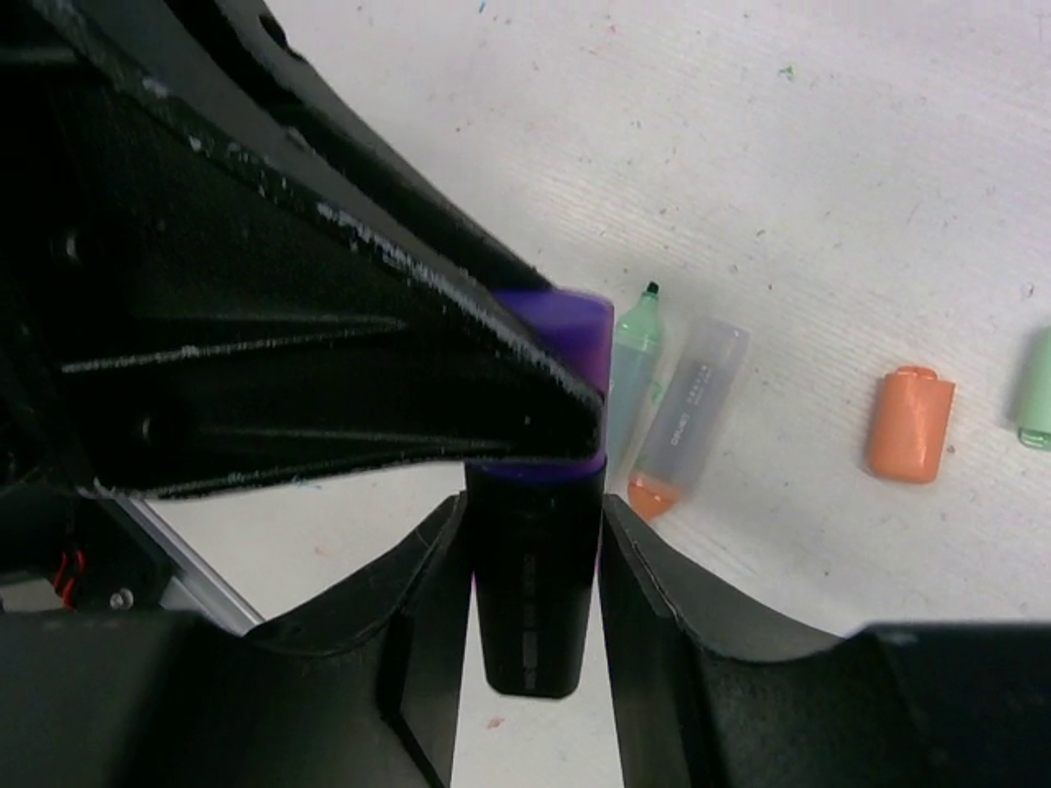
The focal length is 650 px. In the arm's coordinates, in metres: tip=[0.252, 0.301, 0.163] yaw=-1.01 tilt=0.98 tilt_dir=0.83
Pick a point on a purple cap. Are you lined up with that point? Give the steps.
Purple cap: at (570, 320)
Where the gripper would land, going straight down: (532, 482)
Error right in the picture ≈ 0.023 m
Error up in the picture ≈ 0.029 m
Picture right, in the arm's axes = (cos(yaw), sin(yaw)) = (cos(-1.01), sin(-1.01)) = (0.532, -0.847)
Picture up, in the arm's axes = (-sin(yaw), cos(yaw)) = (0.847, 0.532)
Move = error right × picture right + error up × picture up = 0.023 × (0.532, -0.847) + 0.029 × (0.847, 0.532) = (0.037, -0.004) m
Goal = tip + move = (0.252, 0.301) + (0.037, -0.004) = (0.289, 0.297) m
Length of the move = √(0.037² + (-0.004)²) = 0.037 m
Lined up (within 0.02 m)? 0.037 ≥ 0.02, so no
